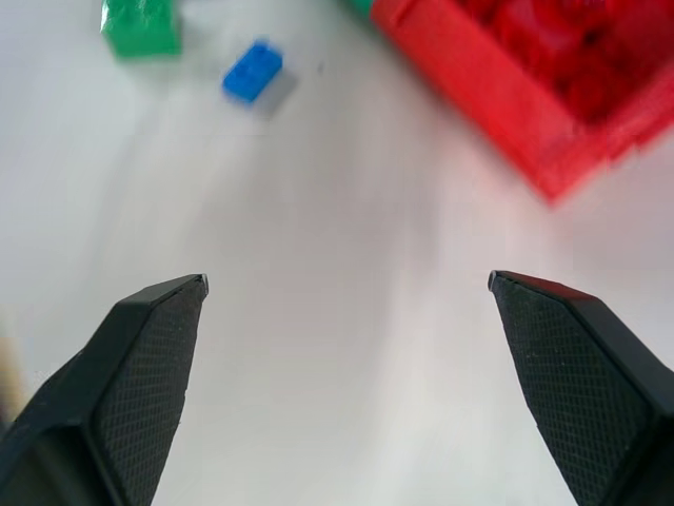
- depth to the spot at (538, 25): 7.2 inches
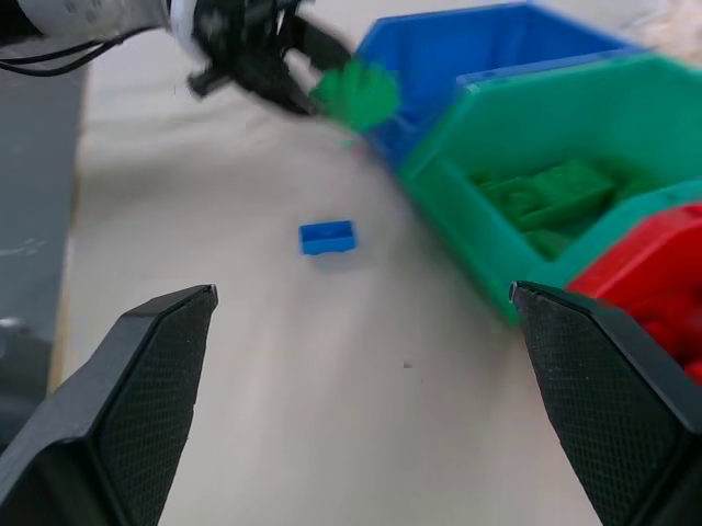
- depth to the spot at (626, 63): 10.3 inches
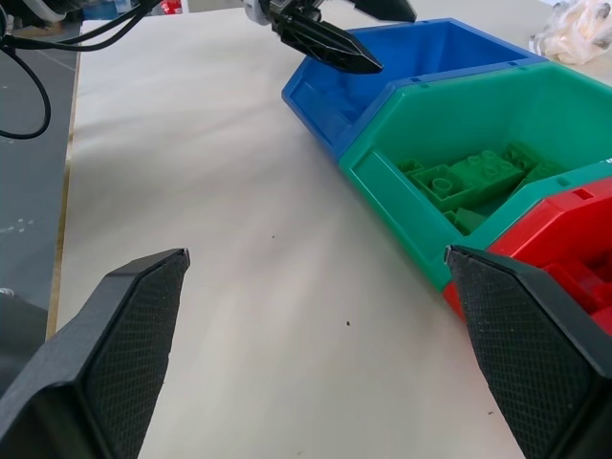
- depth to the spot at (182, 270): 4.0 inches
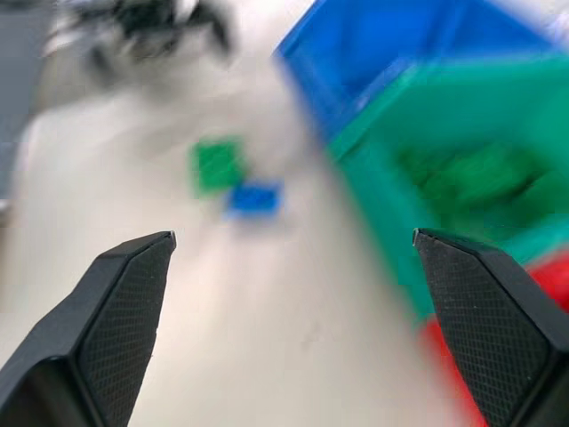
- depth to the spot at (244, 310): 7.8 inches
